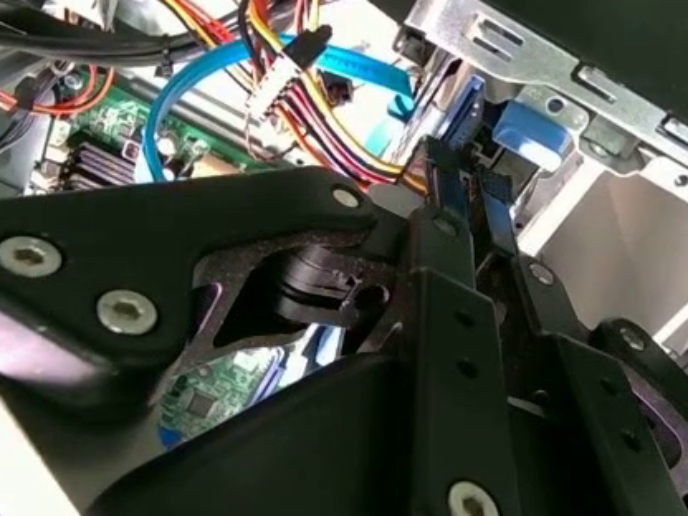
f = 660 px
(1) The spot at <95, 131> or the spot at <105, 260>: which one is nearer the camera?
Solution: spot at <105, 260>
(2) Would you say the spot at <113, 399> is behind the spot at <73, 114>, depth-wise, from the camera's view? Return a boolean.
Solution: False
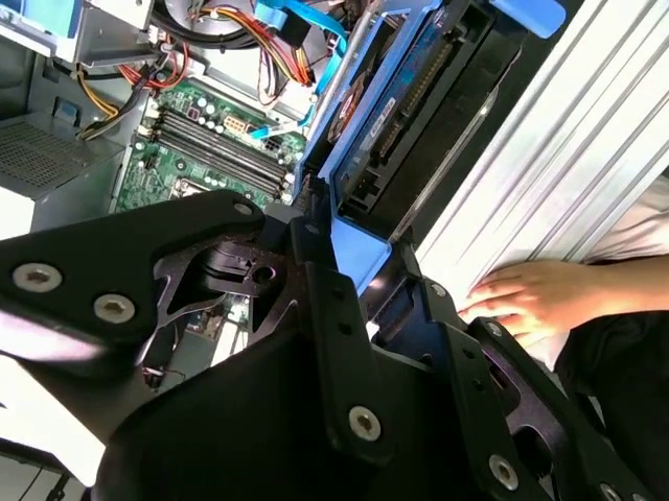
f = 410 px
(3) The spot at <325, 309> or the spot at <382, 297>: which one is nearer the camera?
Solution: spot at <325, 309>
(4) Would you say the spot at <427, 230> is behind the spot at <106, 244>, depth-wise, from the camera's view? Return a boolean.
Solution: True
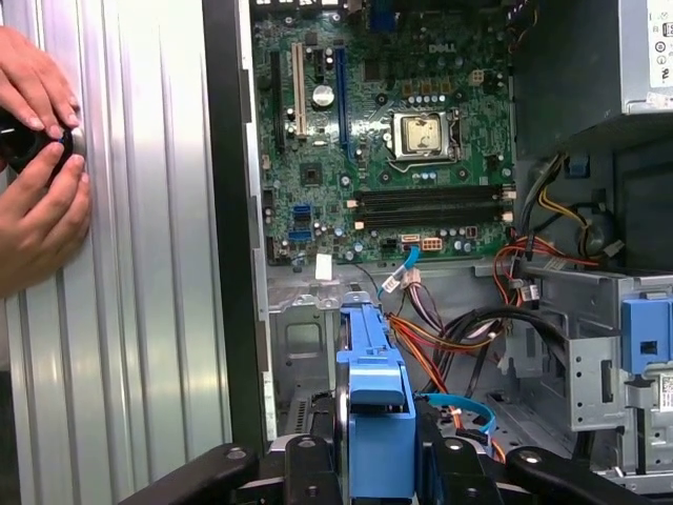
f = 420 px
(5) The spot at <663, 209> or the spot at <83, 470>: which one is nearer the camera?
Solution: spot at <663, 209>
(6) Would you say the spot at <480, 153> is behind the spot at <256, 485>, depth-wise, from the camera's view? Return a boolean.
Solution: True
